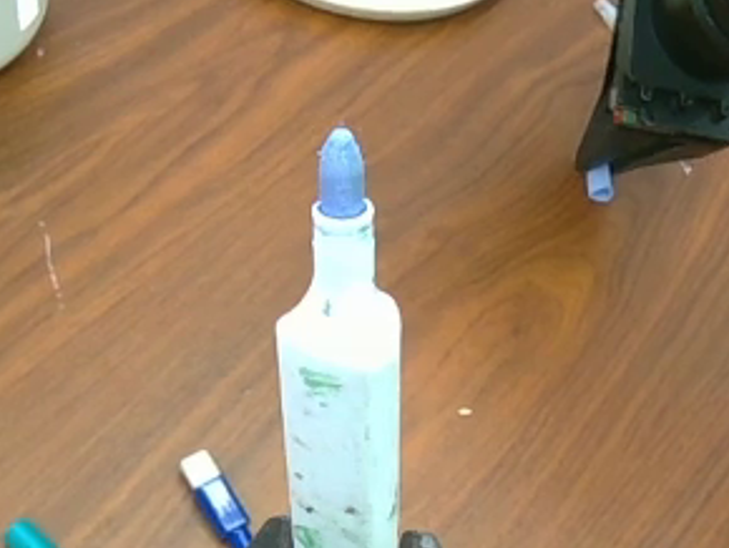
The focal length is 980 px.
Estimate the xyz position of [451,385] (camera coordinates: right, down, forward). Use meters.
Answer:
(0.040, 0.051, 0.444)

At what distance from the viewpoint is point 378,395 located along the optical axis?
0.100 m

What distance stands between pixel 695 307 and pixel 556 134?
0.395ft

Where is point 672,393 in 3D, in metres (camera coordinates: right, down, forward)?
(0.150, 0.058, 0.467)

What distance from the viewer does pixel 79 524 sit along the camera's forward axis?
37.9 cm

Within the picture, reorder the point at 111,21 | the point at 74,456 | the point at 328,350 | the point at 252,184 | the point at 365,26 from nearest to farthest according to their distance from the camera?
the point at 328,350, the point at 74,456, the point at 252,184, the point at 111,21, the point at 365,26

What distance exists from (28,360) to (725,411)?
0.323 metres

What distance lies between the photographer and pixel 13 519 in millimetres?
375

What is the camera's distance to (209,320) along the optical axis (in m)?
0.437

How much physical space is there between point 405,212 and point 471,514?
156 mm

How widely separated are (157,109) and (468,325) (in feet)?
0.605

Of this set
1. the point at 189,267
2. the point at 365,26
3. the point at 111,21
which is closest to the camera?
the point at 189,267

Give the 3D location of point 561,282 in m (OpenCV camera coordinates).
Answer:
(0.098, 0.005, 0.488)

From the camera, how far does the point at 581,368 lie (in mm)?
464

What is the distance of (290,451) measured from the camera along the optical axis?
0.350ft

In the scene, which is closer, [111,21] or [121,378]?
[121,378]

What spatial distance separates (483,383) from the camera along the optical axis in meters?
0.448

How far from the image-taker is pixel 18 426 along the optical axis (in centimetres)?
39.6

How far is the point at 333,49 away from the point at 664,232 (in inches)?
7.92

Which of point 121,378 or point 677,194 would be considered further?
point 677,194

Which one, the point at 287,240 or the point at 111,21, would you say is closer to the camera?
the point at 287,240

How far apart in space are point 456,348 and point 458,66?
0.574 feet

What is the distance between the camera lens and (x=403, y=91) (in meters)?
0.532
